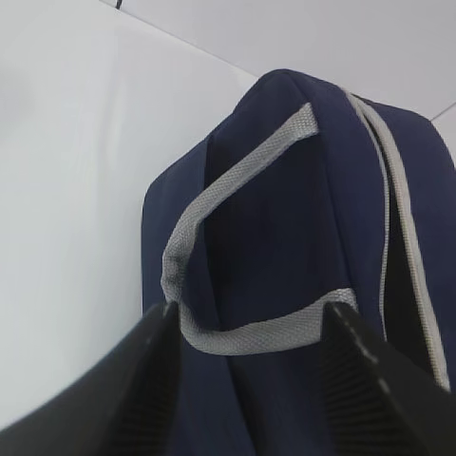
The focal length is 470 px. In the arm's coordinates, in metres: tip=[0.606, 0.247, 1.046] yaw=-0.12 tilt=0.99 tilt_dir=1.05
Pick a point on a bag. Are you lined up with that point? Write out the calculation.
Bag: at (322, 197)
Spot straight below the gripper: (50, 424)
Error right in the image: about 0.068 m
Error up in the image: about 0.090 m
Image right, in the arm's axes = (cos(yaw), sin(yaw)) = (cos(-0.12), sin(-0.12)) = (0.993, -0.120)
Image up, in the arm's axes = (-sin(yaw), cos(yaw)) = (0.120, 0.993)
Move = error right * image right + error up * image up = 0.068 * (0.993, -0.120) + 0.090 * (0.120, 0.993) = (0.078, 0.081) m
Target = tip + move = (0.606, 0.247) + (0.078, 0.081) = (0.684, 0.328) m
Length of the move = sqrt(0.078^2 + 0.081^2) = 0.112 m
Lined up (within 0.02 m)? 0.112 >= 0.02, so no
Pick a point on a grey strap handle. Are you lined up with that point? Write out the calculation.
Grey strap handle: at (296, 330)
Spot straight below the gripper: (50, 424)
Error right in the image: about 0.067 m
Error up in the image: about 0.031 m
Image right, in the arm's axes = (cos(yaw), sin(yaw)) = (cos(-0.12), sin(-0.12)) = (0.993, -0.120)
Image up, in the arm's axes = (-sin(yaw), cos(yaw)) = (0.120, 0.993)
Move = error right * image right + error up * image up = 0.067 * (0.993, -0.120) + 0.031 * (0.120, 0.993) = (0.070, 0.023) m
Target = tip + move = (0.606, 0.247) + (0.070, 0.023) = (0.676, 0.270) m
Length of the move = sqrt(0.070^2 + 0.023^2) = 0.074 m
Lined up (within 0.02 m)? 0.074 >= 0.02, so no
